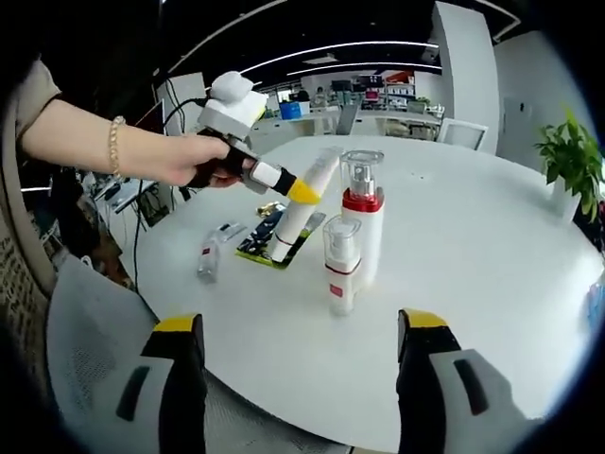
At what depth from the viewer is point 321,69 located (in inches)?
169.15

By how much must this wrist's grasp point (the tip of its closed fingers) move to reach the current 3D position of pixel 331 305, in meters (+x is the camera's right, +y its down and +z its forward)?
(0.025, 0.039, 0.094)

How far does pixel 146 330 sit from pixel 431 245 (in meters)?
0.459

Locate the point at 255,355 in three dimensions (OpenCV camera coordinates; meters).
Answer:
(-0.051, 0.146, 0.188)

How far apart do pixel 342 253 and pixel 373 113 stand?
9.012 ft

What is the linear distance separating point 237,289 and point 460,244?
37.2 cm

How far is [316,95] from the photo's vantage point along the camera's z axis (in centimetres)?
470.4

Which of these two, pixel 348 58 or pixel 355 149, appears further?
pixel 348 58

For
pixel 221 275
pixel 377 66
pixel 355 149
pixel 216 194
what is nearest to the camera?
pixel 221 275

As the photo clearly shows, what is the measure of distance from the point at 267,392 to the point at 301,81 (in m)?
6.151

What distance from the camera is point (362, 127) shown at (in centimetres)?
198.3

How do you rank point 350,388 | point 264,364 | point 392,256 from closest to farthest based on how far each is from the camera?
point 350,388
point 264,364
point 392,256

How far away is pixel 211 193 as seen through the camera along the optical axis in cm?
63.1

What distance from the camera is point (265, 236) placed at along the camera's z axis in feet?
1.205

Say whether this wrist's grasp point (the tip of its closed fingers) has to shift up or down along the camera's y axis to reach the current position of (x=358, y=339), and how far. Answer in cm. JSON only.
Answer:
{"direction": "down", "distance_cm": 6.8}

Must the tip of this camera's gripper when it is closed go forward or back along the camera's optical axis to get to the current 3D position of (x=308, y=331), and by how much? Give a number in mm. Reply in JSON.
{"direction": "forward", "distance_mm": 79}

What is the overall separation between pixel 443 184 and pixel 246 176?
49.8cm

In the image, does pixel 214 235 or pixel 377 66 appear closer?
pixel 214 235

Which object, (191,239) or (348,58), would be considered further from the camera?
(348,58)

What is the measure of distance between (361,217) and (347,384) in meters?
0.168

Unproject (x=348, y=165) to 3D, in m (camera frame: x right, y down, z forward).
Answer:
(0.044, -0.057, 0.174)

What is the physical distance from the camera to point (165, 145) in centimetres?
16.3

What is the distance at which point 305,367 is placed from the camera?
0.170 metres

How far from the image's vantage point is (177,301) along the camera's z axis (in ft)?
0.873

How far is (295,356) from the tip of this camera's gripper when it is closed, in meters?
0.103

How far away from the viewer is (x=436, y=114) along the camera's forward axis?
3136mm

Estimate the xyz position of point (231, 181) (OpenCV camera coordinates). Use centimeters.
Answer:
(-9.3, -6.1, 25.1)
